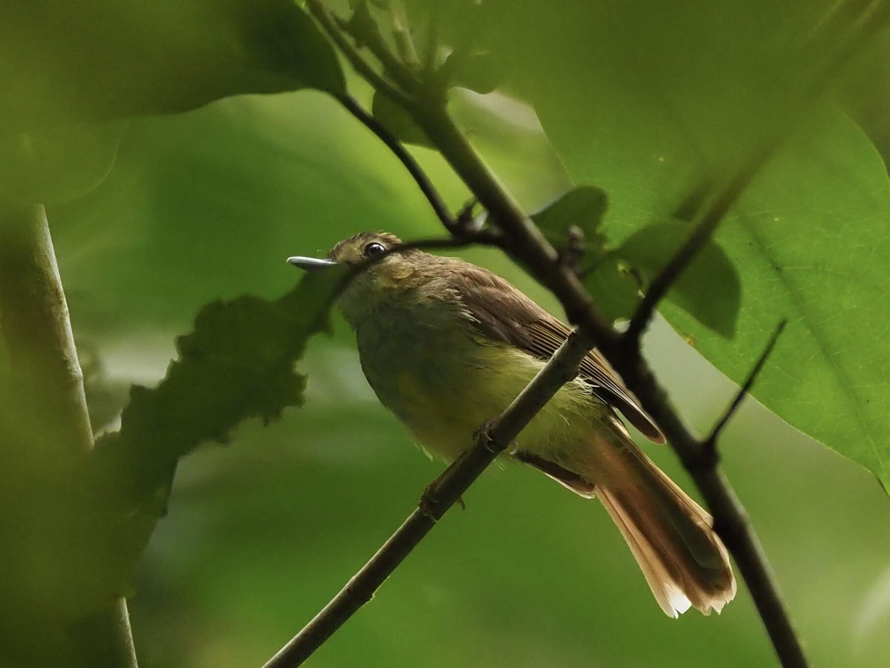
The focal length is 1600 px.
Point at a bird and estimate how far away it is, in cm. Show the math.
Pixel: (483, 367)
Edges: (334, 246), (732, 581)
Span in pixels = √((732 - 334)² + (581 - 246)²) = 520 px
Physical span ≈ 12.8 cm
Depth = focal length · physical span / span in pixels = 1600 · 12.8 / 520 = 39.4 cm
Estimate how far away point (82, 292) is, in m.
0.32
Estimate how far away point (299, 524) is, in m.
0.39
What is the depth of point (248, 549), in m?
0.38
